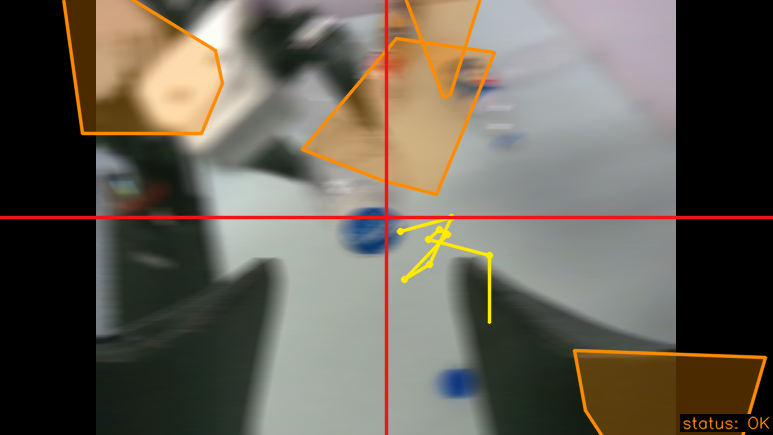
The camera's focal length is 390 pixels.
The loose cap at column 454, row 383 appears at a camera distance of 418 mm.
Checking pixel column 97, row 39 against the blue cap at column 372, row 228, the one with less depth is the blue cap at column 372, row 228.
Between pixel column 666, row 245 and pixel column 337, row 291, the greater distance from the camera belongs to pixel column 666, row 245.
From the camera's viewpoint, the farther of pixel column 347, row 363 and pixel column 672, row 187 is pixel column 672, row 187.
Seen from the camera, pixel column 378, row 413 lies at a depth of 401 mm.
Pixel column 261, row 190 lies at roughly 522 mm from the camera.
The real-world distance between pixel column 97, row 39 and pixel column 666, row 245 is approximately 719 mm.
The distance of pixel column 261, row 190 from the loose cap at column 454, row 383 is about 339 mm.
